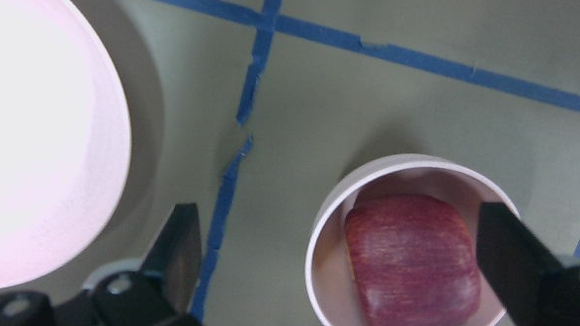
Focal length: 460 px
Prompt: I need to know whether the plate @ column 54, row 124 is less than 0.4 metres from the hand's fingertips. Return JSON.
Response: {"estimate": true}

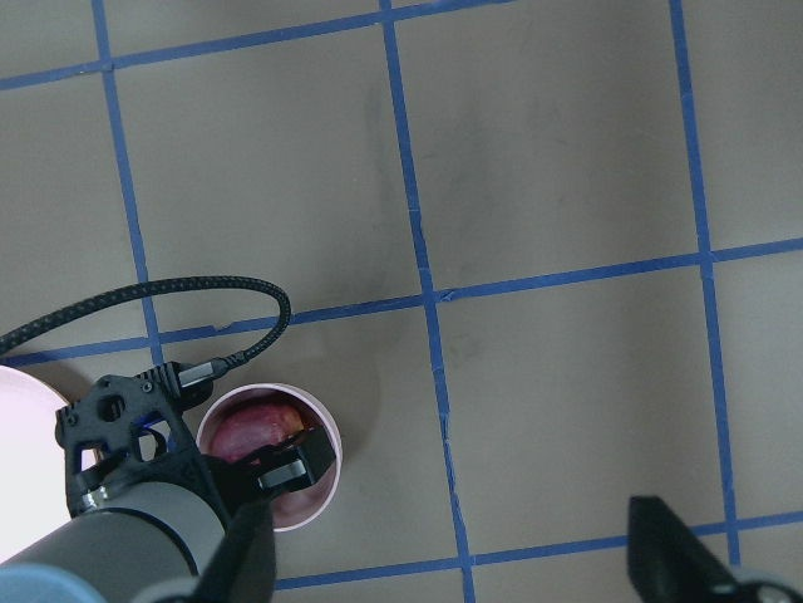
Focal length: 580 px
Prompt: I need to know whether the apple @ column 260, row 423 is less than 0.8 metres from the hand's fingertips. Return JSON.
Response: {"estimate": true}

